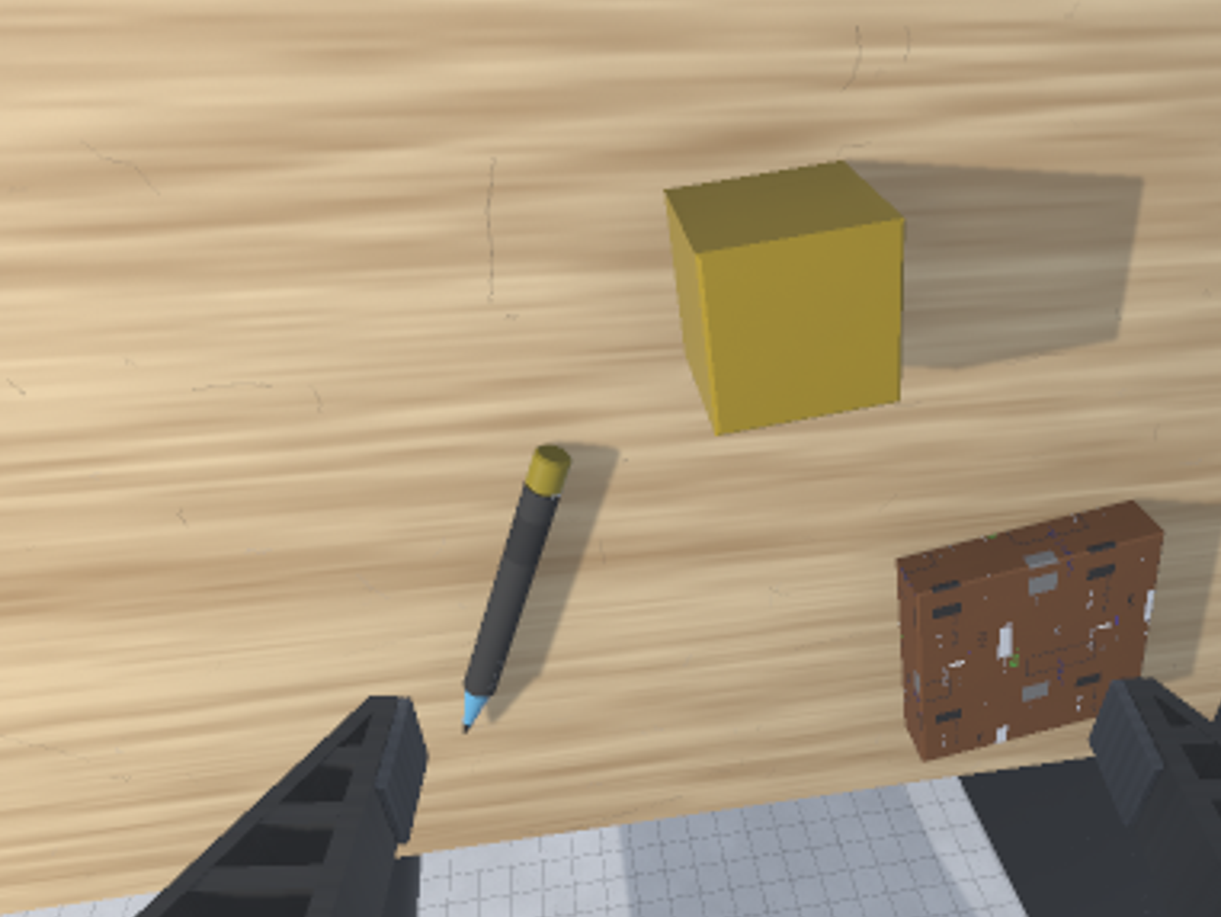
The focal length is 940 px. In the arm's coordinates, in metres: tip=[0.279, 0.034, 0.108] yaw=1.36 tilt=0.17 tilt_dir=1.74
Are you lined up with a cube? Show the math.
Cube: at (789, 293)
Going straight down, the gripper lands at: (630, 288)
Error right in the image: about 0.032 m
Error up in the image: about 0.017 m
Image right, in the arm's axes = (cos(yaw), sin(yaw)) = (cos(1.36), sin(1.36)) = (0.209, 0.978)
Image up, in the arm's axes = (-sin(yaw), cos(yaw)) = (-0.978, 0.209)
Move = error right * image right + error up * image up = 0.032 * (0.209, 0.978) + 0.017 * (-0.978, 0.209) = (-0.010, 0.035) m
Target = tip + move = (0.279, 0.034) + (-0.010, 0.035) = (0.269, 0.069) m
Length of the move = sqrt((-0.010)^2 + 0.035^2) = 0.036 m
Lined up (within 0.02 m)? 0.036 >= 0.02, so no
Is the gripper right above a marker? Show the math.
Marker: at (514, 575)
Going straight down, the gripper lands at: (630, 288)
Error right in the image: about -0.042 m
Error up in the image: about -0.086 m
Image right, in the arm's axes = (cos(yaw), sin(yaw)) = (cos(1.36), sin(1.36)) = (0.209, 0.978)
Image up, in the arm's axes = (-sin(yaw), cos(yaw)) = (-0.978, 0.209)
Move = error right * image right + error up * image up = -0.042 * (0.209, 0.978) + (-0.086) * (-0.978, 0.209) = (0.075, -0.059) m
Target = tip + move = (0.279, 0.034) + (0.075, -0.059) = (0.354, -0.025) m
Length of the move = sqrt(0.075^2 + (-0.059)^2) = 0.095 m
Lined up (within 0.02 m)? 0.095 >= 0.02, so no
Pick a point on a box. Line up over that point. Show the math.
Box: at (1023, 626)
Going straight down, the gripper lands at: (630, 288)
Error right in the image: about 0.130 m
Error up in the image: about -0.130 m
Image right, in the arm's axes = (cos(yaw), sin(yaw)) = (cos(1.36), sin(1.36)) = (0.209, 0.978)
Image up, in the arm's axes = (-sin(yaw), cos(yaw)) = (-0.978, 0.209)
Move = error right * image right + error up * image up = 0.130 * (0.209, 0.978) + (-0.130) * (-0.978, 0.209) = (0.154, 0.100) m
Target = tip + move = (0.279, 0.034) + (0.154, 0.100) = (0.433, 0.134) m
Length of the move = sqrt(0.154^2 + 0.100^2) = 0.184 m
Lined up before moving (within 0.02 m)? 0.184 >= 0.02, so no
